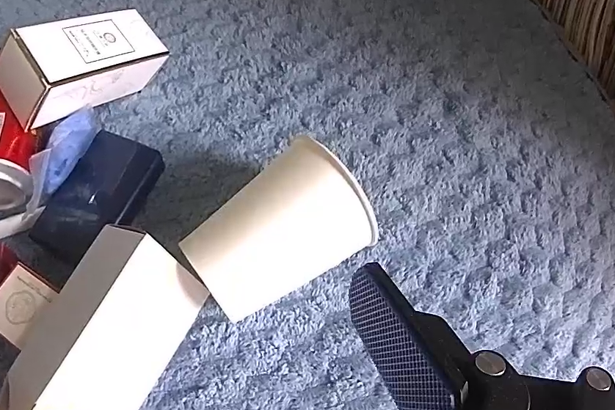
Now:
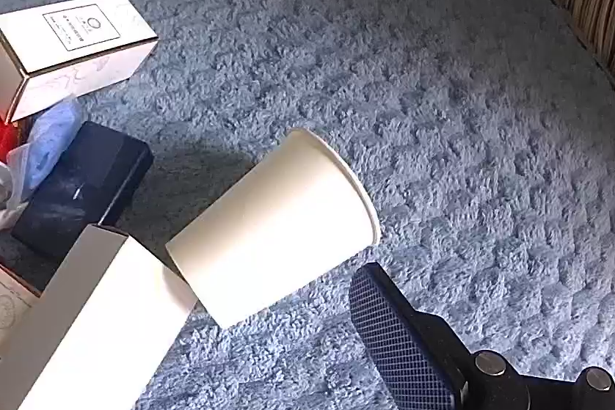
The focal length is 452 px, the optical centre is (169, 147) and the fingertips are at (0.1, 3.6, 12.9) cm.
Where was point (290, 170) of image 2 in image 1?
[294, 174]
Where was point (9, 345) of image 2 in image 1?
[29, 339]
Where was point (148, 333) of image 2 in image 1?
[161, 326]
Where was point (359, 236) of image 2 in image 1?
[358, 236]
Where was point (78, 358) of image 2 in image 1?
[95, 351]
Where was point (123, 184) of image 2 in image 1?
[137, 189]
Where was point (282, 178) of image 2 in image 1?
[287, 182]
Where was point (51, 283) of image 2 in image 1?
[70, 280]
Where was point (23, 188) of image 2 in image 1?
[42, 193]
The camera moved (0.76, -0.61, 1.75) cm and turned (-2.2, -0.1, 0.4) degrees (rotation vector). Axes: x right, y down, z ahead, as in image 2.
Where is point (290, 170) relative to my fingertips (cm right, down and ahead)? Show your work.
Same point in image 1: (294, 174)
Lens distortion: small
With the camera's turn undone = (294, 174) rotated by (2.2, 0.1, -0.4) degrees = (295, 156)
Shift in y = 156 - 170 = -14 px
Pixels from centre = 156 - 147 = 9 px
Depth = (focal length * move down - pixels from centre * move ahead) / shift = (452 * (-0.61) - 9 * 1.75) / (-14) = (-275.72 - 15.75) / (-14) = -291.47 / (-14) = 20.8 cm
Right of the camera = (x - centre x) * depth / focal length = (290 - 169) * 20.8 / 452 = 5.6 cm
Down from the camera = (y - centre y) * depth / focal length = (170 - 147) * 20.8 / 452 = 1.1 cm
From the fingertips = (right, down, depth) - fingertips = (5.6, 1.1, 20.8) - (0.1, 3.6, 12.9) = (5.5, -2.5, 7.9) cm
Is that point where the fingertips would close? no
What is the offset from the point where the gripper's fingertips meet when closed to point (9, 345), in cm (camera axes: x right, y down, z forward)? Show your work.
Same point in image 1: (29, 339)
Lens distortion: too large to triangulate
Estimated depth ~ 20.2 cm
Right of the camera ~ -8.1 cm
Down from the camera ~ 10.0 cm
From the fingertips = (right, down, depth) - fingertips = (-8.1, 10.0, 20.2) - (0.1, 3.6, 12.9) = (-8.2, 6.4, 7.3) cm
Is that point where the fingertips would close? no
